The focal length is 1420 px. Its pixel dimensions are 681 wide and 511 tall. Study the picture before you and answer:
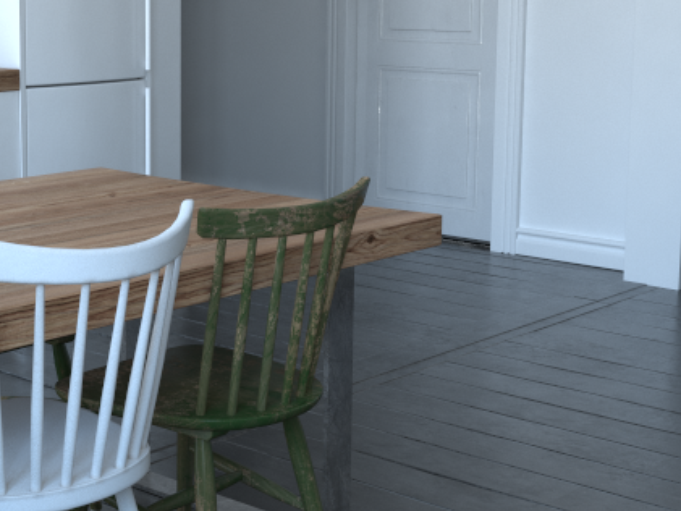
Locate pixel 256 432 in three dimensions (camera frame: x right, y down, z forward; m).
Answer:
(-0.23, 0.47, 3.80)

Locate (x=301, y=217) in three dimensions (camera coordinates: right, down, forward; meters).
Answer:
(-0.07, -0.07, 2.43)

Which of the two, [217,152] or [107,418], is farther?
[217,152]

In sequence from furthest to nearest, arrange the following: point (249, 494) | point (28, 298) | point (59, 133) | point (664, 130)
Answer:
point (664, 130)
point (59, 133)
point (249, 494)
point (28, 298)

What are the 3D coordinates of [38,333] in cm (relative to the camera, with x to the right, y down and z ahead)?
(-43, 11, 200)

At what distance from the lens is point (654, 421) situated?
4011mm

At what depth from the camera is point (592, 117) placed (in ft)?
19.6

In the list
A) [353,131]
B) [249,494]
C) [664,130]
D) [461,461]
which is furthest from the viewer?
[353,131]

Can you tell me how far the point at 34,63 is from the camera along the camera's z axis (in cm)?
474

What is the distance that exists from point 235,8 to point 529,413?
3578 mm

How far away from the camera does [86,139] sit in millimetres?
4950

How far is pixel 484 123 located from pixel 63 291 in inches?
172

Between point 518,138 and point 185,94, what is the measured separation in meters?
1.98

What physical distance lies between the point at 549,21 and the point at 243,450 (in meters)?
2.99

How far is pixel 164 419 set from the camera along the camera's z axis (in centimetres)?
248

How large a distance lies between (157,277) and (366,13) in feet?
15.3

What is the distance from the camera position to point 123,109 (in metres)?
5.08

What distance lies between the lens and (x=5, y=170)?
4.71 meters

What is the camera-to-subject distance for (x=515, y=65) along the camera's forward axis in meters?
6.11

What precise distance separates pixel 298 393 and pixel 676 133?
10.8 ft

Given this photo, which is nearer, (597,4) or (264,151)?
(597,4)

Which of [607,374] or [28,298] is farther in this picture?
[607,374]

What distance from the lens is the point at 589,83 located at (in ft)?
19.5
